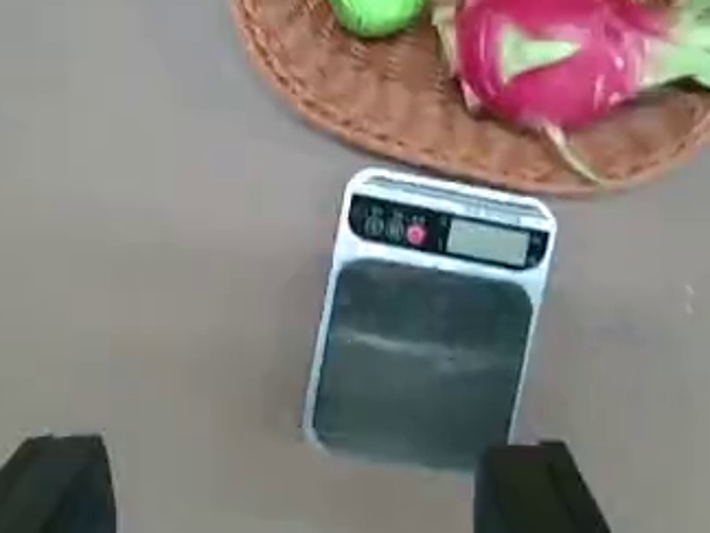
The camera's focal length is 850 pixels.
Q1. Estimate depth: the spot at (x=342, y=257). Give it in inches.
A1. 23.4 in or so.

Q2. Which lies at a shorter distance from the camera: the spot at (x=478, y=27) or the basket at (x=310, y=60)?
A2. The spot at (x=478, y=27) is nearer.

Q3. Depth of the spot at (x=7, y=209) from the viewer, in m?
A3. It's about 0.618 m away.

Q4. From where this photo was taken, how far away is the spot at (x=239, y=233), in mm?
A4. Estimated at 613 mm.

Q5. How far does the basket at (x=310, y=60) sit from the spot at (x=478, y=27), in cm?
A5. About 12.7 cm.

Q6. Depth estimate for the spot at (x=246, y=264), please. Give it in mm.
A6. Somewhere near 617 mm.

